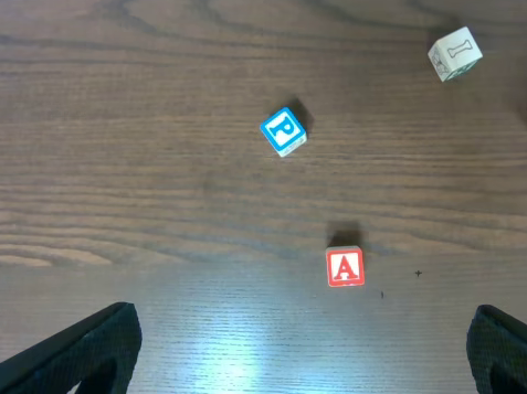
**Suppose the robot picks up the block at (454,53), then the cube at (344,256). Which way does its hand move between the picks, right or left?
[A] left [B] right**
[A]

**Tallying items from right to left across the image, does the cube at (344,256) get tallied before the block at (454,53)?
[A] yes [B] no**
[B]

